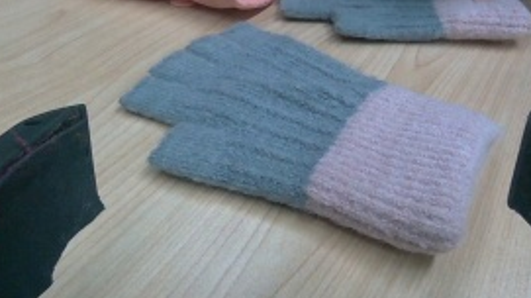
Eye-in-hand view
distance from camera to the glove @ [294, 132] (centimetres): 17.6
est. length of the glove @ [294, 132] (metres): 0.152
